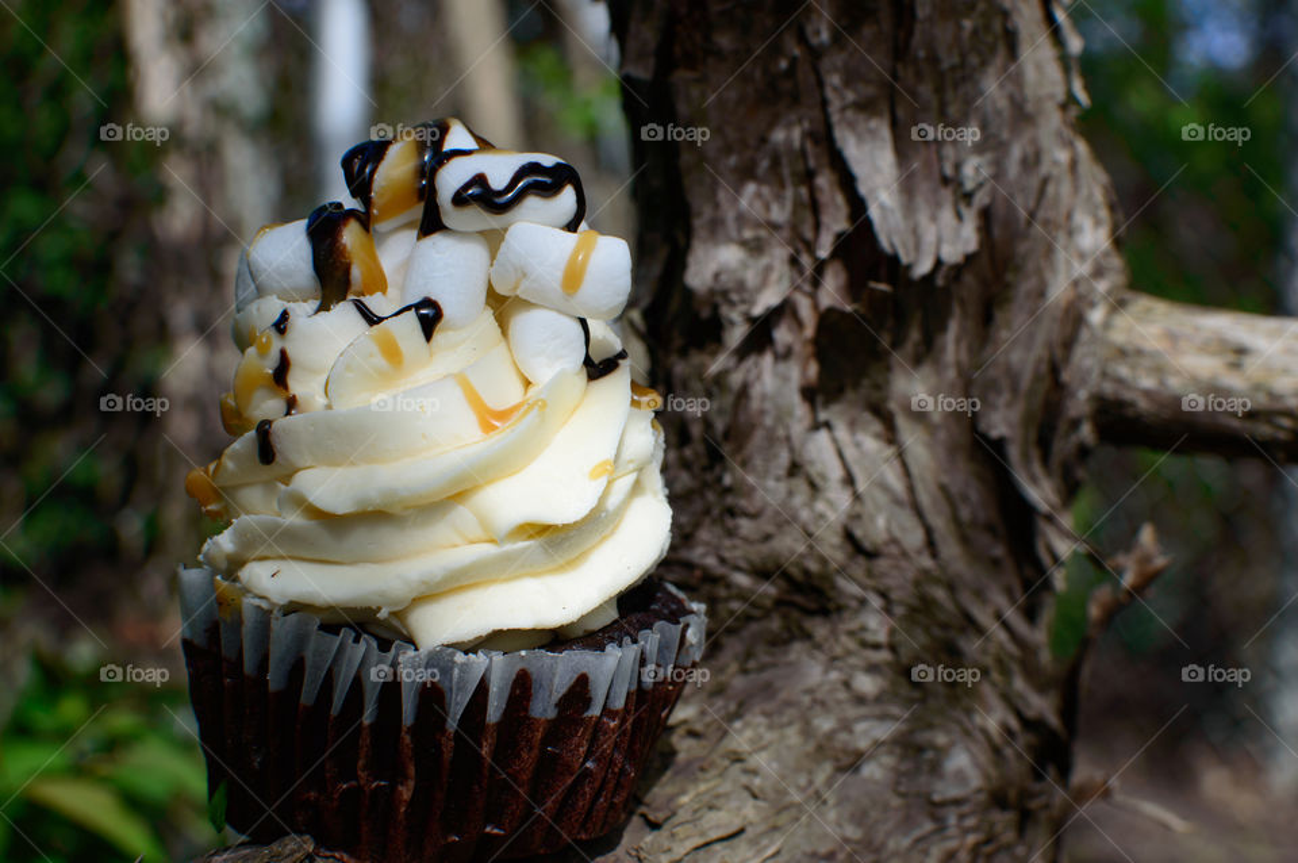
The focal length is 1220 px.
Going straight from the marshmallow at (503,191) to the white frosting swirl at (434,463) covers 3.8 cm.
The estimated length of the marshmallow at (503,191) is 2.0 cm.
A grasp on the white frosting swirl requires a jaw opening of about 6.1 cm.
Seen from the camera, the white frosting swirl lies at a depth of 15.8 cm.
